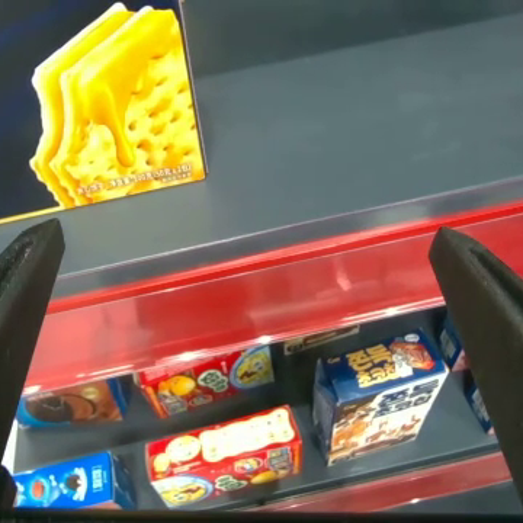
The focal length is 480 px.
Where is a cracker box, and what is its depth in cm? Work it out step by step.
Pixel: (220, 458)
Edges: (149, 478), (299, 437)
Apparent size = √((299 − 149)² + (478 − 437)²) = 156 px
True size ≈ 14.5 cm
Distance = focal length × true size ÷ apparent size = 480 × 14.5 ÷ 156 = 44.6 cm
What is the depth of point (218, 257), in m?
0.203
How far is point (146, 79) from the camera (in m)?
0.179
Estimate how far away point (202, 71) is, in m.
0.276
